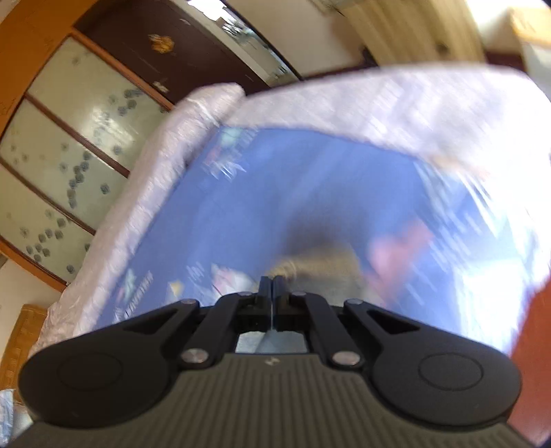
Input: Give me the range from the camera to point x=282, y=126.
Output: Approx. 555 mm.
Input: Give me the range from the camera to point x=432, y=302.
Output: Approx. 174 mm.
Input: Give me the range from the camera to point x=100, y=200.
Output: Approx. 1957 mm.
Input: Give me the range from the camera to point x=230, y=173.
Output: Approx. 609 mm.
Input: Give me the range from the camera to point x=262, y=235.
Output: Approx. 391 mm.
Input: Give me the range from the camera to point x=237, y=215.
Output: Approx. 477 mm.
